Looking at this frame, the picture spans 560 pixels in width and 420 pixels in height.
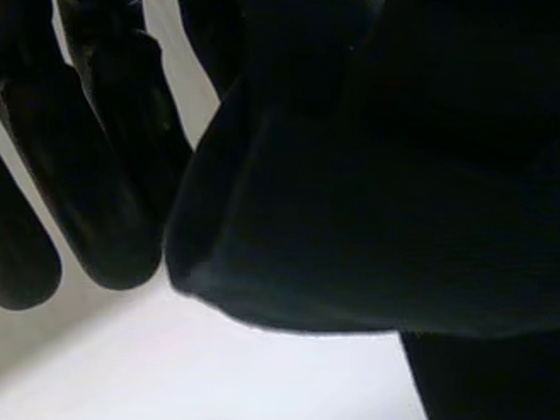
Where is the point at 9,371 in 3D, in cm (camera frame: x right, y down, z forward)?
(-24.4, 14.5, 56.8)

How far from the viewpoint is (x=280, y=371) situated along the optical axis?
38.2 centimetres

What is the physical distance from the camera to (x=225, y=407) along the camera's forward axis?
378 millimetres

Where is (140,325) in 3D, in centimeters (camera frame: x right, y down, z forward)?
(-11.6, 9.6, 54.3)

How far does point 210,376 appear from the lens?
1.363 feet

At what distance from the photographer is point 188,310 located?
526 millimetres

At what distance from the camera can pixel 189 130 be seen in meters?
0.619

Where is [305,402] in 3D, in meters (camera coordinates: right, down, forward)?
(0.013, 0.101, 0.347)

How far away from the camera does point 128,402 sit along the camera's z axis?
1.434ft

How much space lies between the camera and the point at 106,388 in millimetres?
469

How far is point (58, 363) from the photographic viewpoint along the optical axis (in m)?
0.548

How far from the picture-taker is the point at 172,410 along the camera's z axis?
40.2 centimetres
